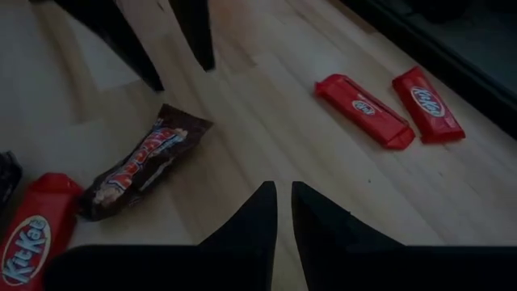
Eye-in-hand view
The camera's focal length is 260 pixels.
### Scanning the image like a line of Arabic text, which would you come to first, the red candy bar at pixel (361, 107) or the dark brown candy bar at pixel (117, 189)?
the red candy bar

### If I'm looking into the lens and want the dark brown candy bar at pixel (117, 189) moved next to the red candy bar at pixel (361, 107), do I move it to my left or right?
left

